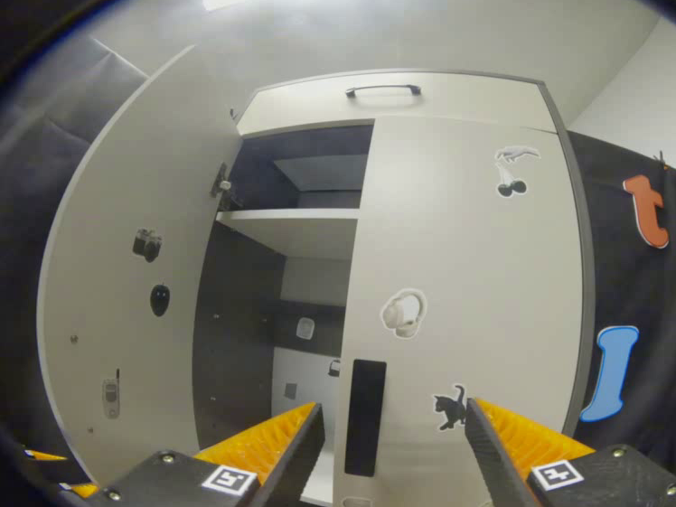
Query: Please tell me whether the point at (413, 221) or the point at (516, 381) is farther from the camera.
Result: point at (413, 221)
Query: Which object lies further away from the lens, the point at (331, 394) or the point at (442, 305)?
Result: point at (331, 394)
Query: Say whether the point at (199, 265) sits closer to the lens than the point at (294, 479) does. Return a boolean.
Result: false
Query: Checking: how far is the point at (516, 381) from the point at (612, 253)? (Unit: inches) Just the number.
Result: 23.9
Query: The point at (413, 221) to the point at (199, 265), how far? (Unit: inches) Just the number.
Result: 11.8
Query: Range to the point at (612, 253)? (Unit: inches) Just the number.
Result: 19.3
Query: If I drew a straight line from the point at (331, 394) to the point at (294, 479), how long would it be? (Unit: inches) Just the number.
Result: 20.9
